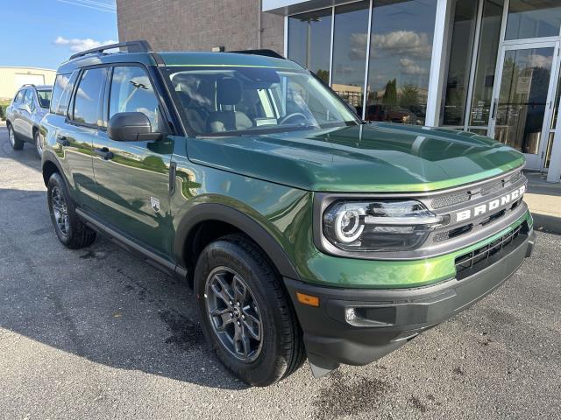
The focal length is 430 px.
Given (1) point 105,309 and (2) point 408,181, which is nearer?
(2) point 408,181

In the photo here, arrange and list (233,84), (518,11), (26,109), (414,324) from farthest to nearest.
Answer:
(26,109) > (518,11) > (233,84) > (414,324)

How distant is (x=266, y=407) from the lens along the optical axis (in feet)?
7.87

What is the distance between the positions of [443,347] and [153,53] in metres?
2.92

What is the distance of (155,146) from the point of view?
2939mm

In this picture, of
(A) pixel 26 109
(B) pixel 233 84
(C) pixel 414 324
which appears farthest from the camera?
(A) pixel 26 109

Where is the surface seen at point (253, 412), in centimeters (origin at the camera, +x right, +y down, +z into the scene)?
(-15, 110, 236)

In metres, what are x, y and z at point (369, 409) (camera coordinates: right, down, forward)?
(0.49, 1.09, 2.38)

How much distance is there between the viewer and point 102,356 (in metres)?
2.87

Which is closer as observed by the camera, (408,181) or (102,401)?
(408,181)

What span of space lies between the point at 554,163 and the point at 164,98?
7.20 meters

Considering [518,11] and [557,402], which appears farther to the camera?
[518,11]

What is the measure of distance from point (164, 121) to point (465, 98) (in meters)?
8.44

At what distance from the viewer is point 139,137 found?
2801 mm

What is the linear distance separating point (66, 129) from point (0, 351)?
235 centimetres

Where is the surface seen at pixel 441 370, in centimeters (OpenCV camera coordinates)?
(100, 100, 269)

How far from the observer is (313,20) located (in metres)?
11.3

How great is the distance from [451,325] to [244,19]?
39.8 ft

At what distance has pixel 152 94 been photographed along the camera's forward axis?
307 cm

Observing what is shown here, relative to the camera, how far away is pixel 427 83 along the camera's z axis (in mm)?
9352

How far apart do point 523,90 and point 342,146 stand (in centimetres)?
788

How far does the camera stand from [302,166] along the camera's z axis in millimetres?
2062

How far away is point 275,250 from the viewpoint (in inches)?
83.3
